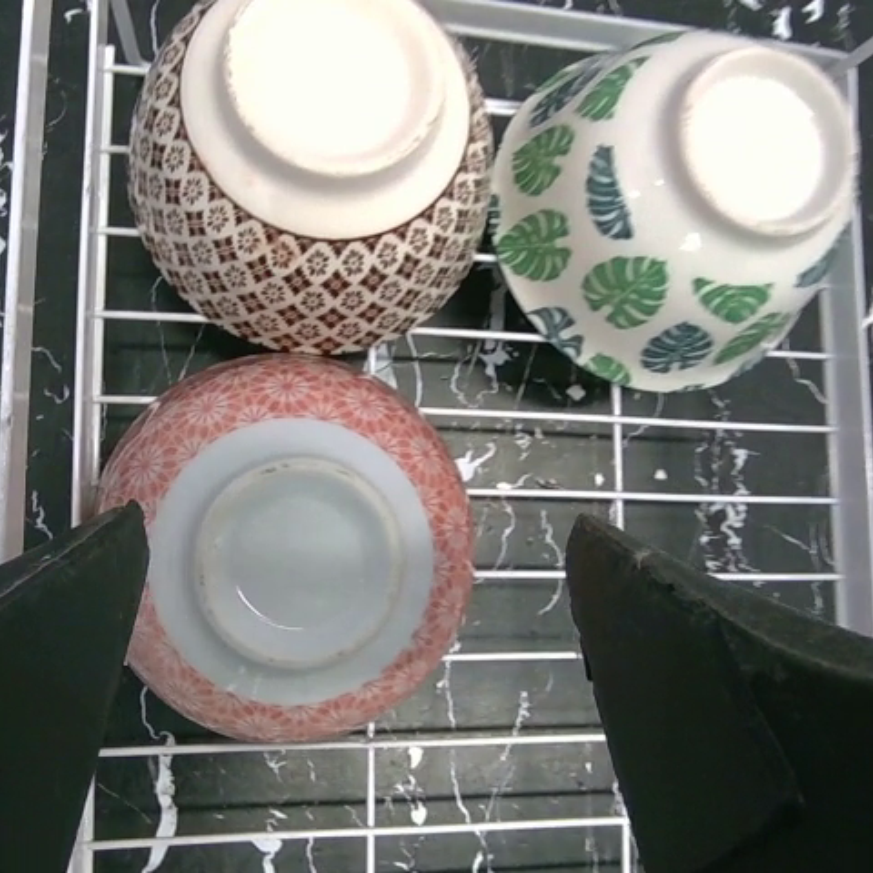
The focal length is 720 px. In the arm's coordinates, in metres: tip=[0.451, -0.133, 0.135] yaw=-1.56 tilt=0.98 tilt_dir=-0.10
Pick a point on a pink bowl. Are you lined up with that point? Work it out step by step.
Pink bowl: at (284, 548)
Where the gripper would land if lowered vertically: (342, 529)
Gap right in the image ≈ -0.013 m
Gap up in the image ≈ -0.004 m
Image right, in the arm's axes = (cos(yaw), sin(yaw)) = (cos(-1.56), sin(-1.56)) = (0.011, -1.000)
Image up, in the arm's axes = (-sin(yaw), cos(yaw)) = (1.000, 0.011)
Move = gap right × image right + gap up × image up = -0.013 × (0.011, -1.000) + (-0.004) × (1.000, 0.011) = (-0.004, 0.013) m
New position = tip + move = (0.451, -0.133) + (-0.004, 0.013) = (0.447, -0.120) m
Distance to move = √((-0.004)² + 0.013²) = 0.014 m
Lined up (within 0.02 m)? 0.014 < 0.02, so yes
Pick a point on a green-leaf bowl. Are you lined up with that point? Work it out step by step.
Green-leaf bowl: at (666, 200)
Where the gripper would land if lowered vertically: (342, 529)
Gap right in the image ≈ 0.089 m
Gap up in the image ≈ 0.089 m
Image right, in the arm's axes = (cos(yaw), sin(yaw)) = (cos(-1.56), sin(-1.56)) = (0.011, -1.000)
Image up, in the arm's axes = (-sin(yaw), cos(yaw)) = (1.000, 0.011)
Move = gap right × image right + gap up × image up = 0.089 × (0.011, -1.000) + 0.089 × (1.000, 0.011) = (0.090, -0.088) m
New position = tip + move = (0.451, -0.133) + (0.090, -0.088) = (0.541, -0.221) m
Distance to move = √(0.090² + (-0.088)²) = 0.126 m
Lined up (within 0.02 m)? 0.126 ≥ 0.02, so no
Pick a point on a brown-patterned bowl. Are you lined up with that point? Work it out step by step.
Brown-patterned bowl: at (310, 173)
Where the gripper would land if lowered vertically: (342, 529)
Gap right in the image ≈ -0.009 m
Gap up in the image ≈ 0.084 m
Image right, in the arm's axes = (cos(yaw), sin(yaw)) = (cos(-1.56), sin(-1.56)) = (0.011, -1.000)
Image up, in the arm's axes = (-sin(yaw), cos(yaw)) = (1.000, 0.011)
Move = gap right × image right + gap up × image up = -0.009 × (0.011, -1.000) + 0.084 × (1.000, 0.011) = (0.084, 0.010) m
New position = tip + move = (0.451, -0.133) + (0.084, 0.010) = (0.535, -0.123) m
Distance to move = √(0.084² + 0.010²) = 0.085 m
Lined up (within 0.02 m)? 0.085 ≥ 0.02, so no
